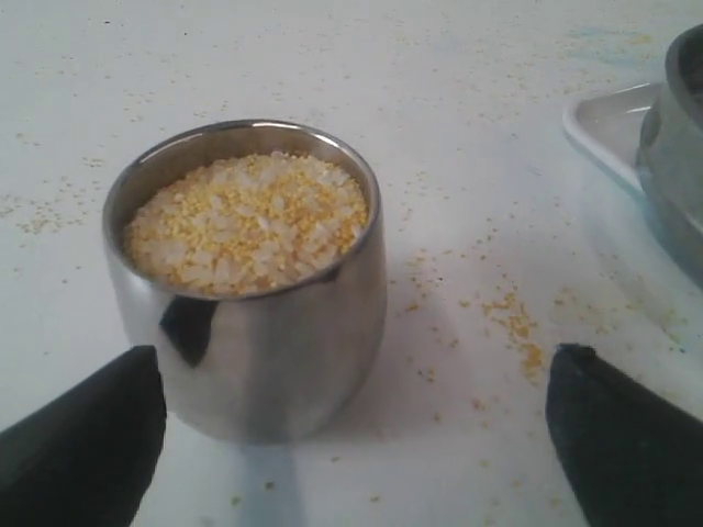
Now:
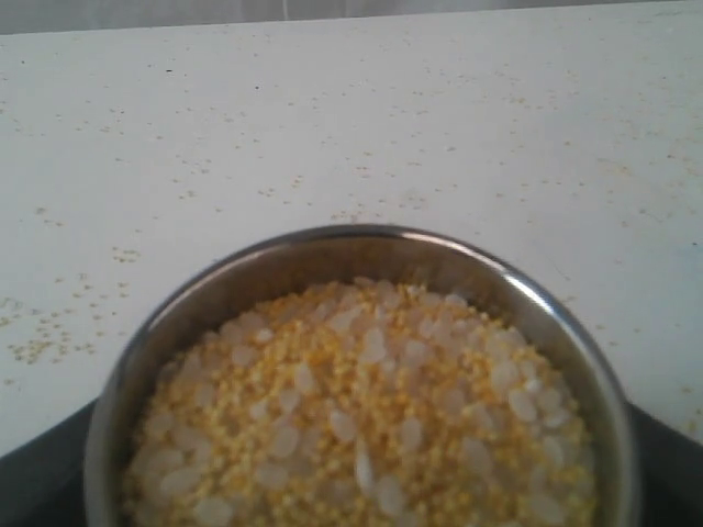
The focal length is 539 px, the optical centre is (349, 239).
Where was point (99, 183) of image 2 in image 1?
[62, 114]
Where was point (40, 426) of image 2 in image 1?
[53, 267]
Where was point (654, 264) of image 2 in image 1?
[482, 148]
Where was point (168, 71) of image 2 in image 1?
[106, 23]
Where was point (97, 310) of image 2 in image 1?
[79, 199]
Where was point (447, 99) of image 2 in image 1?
[345, 39]
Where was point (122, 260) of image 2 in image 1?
[92, 166]
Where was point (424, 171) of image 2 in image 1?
[324, 94]
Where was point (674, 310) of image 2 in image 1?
[490, 175]
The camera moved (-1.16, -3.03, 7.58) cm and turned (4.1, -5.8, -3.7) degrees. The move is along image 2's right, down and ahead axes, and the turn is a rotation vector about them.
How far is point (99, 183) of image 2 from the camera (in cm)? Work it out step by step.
Same point in image 1: (62, 114)
Lens distortion: small
With the camera's turn undone = (62, 114) rotated by (-4.1, 5.8, 3.7) degrees = (139, 143)
Parallax in x = 139 - 99 = 40 px
Pixels from centre = 139 - 349 = -210 px
Depth = (focal length * move right - pixels from centre * move ahead) / parallax = (539 * (-1.16) - (-210) * 7.58) / 40 = (-625.24 - (-1591.8)) / 40 = 966.56 / 40 = 24.2 cm
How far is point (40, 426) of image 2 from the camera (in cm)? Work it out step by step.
Same point in image 1: (53, 267)
Lens distortion: small
With the camera's turn undone = (53, 267) rotated by (-4.1, 5.8, 3.7) degrees = (117, 287)
Parallax in y = 287 - 426 = -139 px
Pixels from centre = 287 - 239 = 48 px
Depth = (focal length * move down - pixels from centre * move ahead) / parallax = (539 * (-3.03) - 48 * 7.58) / (-139) = (-1633.17 - 363.84) / (-139) = -1997.01 / (-139) = 14.4 cm
